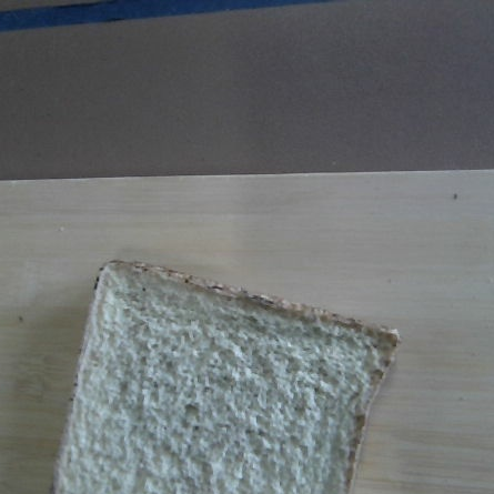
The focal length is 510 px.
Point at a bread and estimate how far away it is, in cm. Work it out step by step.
Position in the image: (218, 416)
Opposite edges: (75, 391), (355, 464)
Size in pixels = √((355 - 75)² + (464 - 391)²) = 289 px
Physical size ≈ 10.8 cm
Distance from the camera = focal length × physical size / size in pixels = 510 × 10.8 / 289 = 19.1 cm
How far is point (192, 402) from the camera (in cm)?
19.1
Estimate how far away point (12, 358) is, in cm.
20.6
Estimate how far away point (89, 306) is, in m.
0.205
